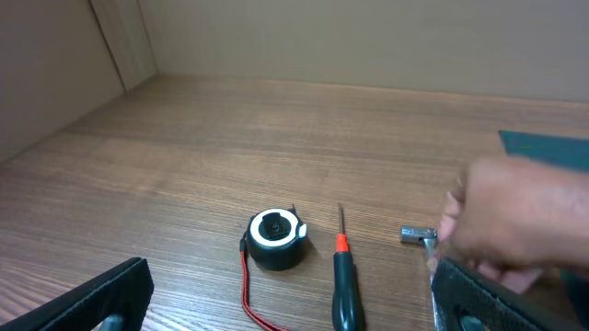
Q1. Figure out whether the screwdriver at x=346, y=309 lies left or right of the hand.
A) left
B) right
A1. B)

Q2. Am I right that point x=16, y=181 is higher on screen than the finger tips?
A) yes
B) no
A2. A)

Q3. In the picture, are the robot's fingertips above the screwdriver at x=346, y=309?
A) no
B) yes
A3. B)

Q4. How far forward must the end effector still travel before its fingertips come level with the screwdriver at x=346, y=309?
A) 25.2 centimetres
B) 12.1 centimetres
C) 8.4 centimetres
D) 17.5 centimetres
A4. C)

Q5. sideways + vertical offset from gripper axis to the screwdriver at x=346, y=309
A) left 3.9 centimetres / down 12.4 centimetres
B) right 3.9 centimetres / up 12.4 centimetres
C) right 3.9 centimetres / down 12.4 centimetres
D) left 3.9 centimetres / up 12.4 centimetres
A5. C)

